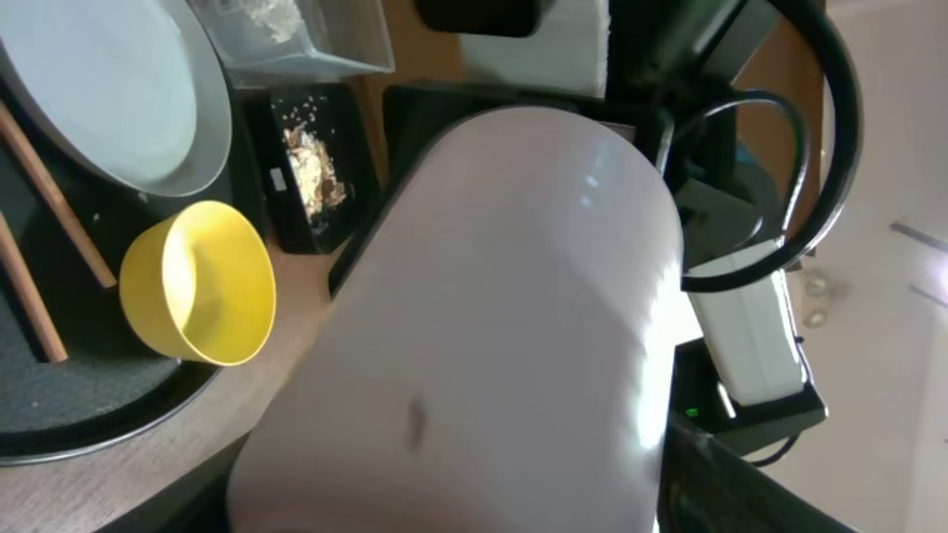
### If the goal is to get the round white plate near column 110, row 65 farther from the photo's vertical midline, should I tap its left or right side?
Right.

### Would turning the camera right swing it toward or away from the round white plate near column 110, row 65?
Away from.

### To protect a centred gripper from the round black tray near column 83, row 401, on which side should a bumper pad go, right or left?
Left.

